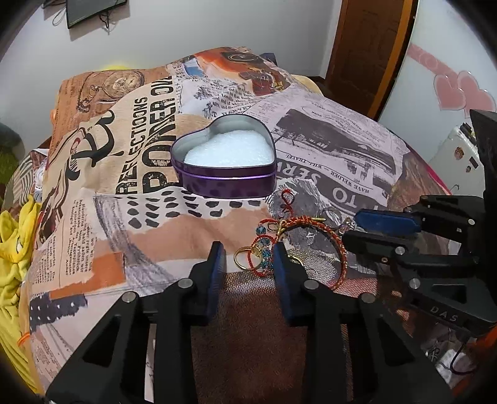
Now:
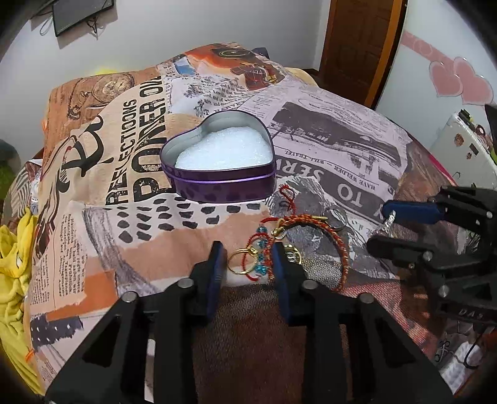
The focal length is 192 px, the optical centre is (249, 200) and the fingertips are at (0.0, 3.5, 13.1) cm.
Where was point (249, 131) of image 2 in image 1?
[254, 135]
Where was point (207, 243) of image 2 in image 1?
[210, 232]
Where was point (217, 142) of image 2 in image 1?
[224, 143]
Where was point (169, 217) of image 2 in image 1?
[175, 206]
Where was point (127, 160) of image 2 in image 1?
[137, 154]
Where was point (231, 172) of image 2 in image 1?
[235, 169]
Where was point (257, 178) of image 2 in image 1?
[259, 177]
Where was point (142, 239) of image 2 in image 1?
[150, 225]
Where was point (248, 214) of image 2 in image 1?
[248, 210]
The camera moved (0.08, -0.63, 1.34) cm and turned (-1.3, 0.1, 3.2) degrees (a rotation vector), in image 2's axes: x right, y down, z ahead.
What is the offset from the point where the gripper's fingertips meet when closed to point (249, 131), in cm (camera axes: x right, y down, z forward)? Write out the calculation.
Match in image 1: (254, 135)
Lens distortion: small
Without the rotation = (254, 135) rotated by (1.3, -0.1, -3.2) degrees = (250, 130)
Disparity in x = 250 - 249 = 1 px, too small to triangulate
Estimated depth ≈ 17.5 cm
Right of the camera ≈ 0.0 cm
Down from the camera ≈ -6.5 cm
From the fingertips = (right, down, depth) - fingertips = (0.0, -6.5, 17.5) - (0.0, 3.5, 13.1) = (0.0, -10.0, 4.4) cm
Would closing now pinch that exact spot? no
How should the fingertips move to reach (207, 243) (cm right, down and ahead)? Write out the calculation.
Match in image 1: (210, 232)
Lens distortion: small
Without the rotation = (210, 232) rotated by (1.3, -0.1, -3.2) degrees = (212, 230)
Disparity in y = 230 - 243 = -13 px
Pixels from centre = 230 - 200 = 30 px
Depth = (focal length · move down - pixels from centre · move ahead) / disparity = (192 · (-0.63) - 30 · 1.34) / (-13) = (-120.96 - 40.2) / (-13) = -161.16 / (-13) = 12.4 cm
Right of the camera ≈ -2.9 cm
Down from the camera ≈ 2.9 cm
From the fingertips = (right, down, depth) - fingertips = (-2.9, 2.9, 12.4) - (0.0, 3.5, 13.1) = (-2.9, -0.6, -0.7) cm
Would closing now pinch that exact spot? maybe
